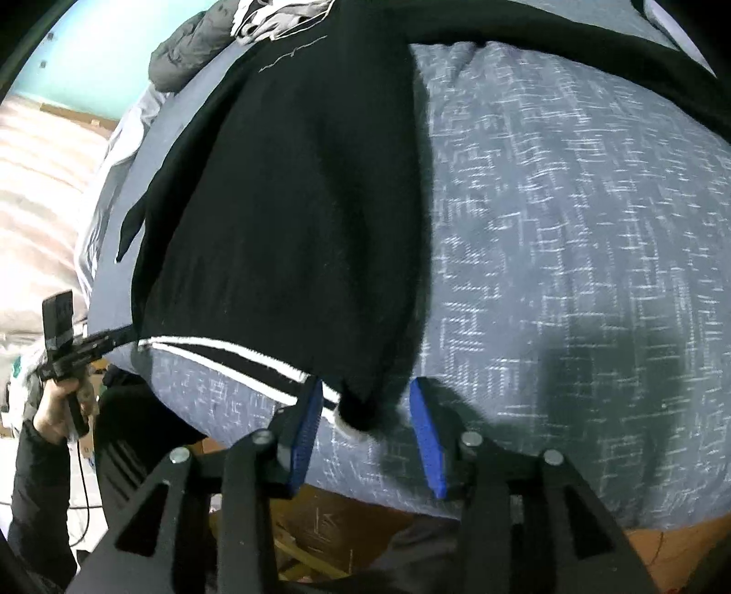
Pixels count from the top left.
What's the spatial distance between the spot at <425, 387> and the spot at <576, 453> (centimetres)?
Straight line: 8.6 cm.
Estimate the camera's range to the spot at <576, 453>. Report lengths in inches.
3.7 in.
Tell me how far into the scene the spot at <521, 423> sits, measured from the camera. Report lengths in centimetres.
11.1 cm, roughly.
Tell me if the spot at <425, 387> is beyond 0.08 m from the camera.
Yes.
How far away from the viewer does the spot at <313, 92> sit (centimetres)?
Roughly 21.8 cm from the viewpoint.
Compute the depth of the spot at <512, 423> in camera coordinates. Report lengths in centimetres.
Looks like 11.3 cm.
